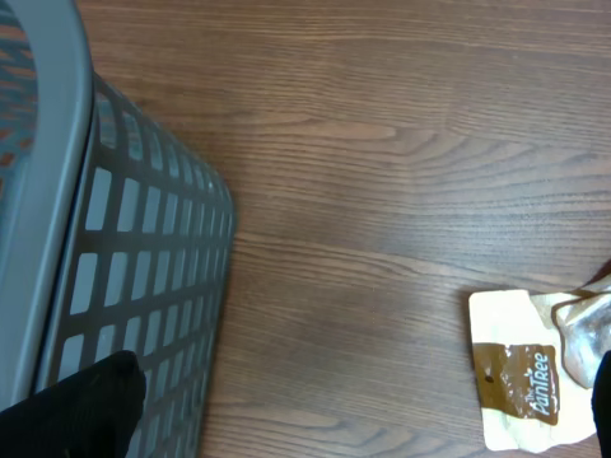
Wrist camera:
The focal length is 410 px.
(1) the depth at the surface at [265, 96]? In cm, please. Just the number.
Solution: 42.5
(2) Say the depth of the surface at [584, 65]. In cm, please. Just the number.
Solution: 36.1
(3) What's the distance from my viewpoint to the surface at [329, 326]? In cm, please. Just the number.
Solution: 40.0
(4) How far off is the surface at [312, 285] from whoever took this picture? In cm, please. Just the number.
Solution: 40.5
